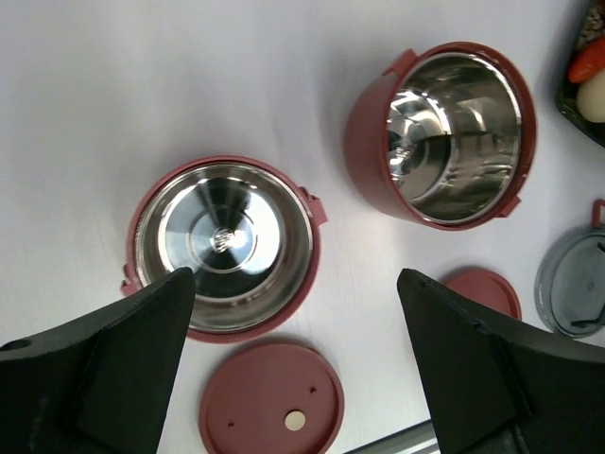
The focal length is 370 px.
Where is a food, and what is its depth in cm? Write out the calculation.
Location: (589, 90)
Edge pixels: (590, 79), (590, 121)
Size in pixels = 121 - 79 = 42 px
True size ≈ 4.5 cm
Distance from the camera = focal length × true size / size in pixels = 370 × 4.5 / 42 = 39.6 cm
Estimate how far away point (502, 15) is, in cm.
38.7
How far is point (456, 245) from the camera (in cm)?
41.3
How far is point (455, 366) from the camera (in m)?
0.099
